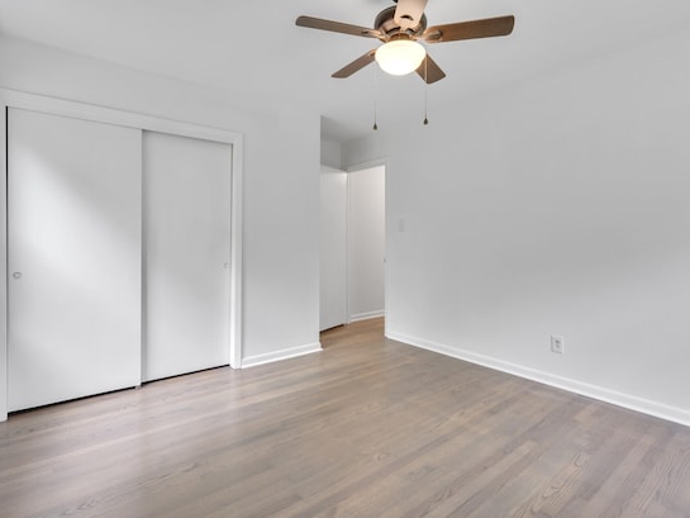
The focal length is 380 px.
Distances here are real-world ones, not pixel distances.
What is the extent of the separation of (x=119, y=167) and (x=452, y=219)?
2.83 meters

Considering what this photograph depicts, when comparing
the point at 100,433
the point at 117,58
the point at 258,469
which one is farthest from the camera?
the point at 117,58

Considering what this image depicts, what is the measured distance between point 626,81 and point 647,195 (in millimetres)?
778

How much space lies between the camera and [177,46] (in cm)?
246

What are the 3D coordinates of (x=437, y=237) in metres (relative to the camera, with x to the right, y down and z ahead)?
(0.91, -0.21, 3.80)

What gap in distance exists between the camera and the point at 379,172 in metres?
5.52

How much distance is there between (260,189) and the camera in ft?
11.2

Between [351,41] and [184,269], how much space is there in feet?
6.86

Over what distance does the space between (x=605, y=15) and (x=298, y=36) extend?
5.81 ft

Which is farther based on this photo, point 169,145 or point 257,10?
point 169,145

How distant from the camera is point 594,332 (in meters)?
2.75

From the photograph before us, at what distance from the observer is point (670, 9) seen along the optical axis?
2.14 meters

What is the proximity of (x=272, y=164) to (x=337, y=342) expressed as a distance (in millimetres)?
2013

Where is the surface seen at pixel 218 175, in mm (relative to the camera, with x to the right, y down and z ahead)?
(-1081, -712, 3233)

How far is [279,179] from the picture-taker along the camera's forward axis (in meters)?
3.56

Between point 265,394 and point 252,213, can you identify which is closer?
point 265,394

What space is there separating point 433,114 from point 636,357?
262 centimetres

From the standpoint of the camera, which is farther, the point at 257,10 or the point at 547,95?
the point at 547,95

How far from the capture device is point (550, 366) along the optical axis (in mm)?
2994

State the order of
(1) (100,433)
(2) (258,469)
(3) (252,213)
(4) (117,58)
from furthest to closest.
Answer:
(3) (252,213)
(4) (117,58)
(1) (100,433)
(2) (258,469)

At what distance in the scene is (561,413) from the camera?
98.8 inches

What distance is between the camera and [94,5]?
204 centimetres

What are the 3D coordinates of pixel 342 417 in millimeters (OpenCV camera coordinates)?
(-18, 1001, 2414)
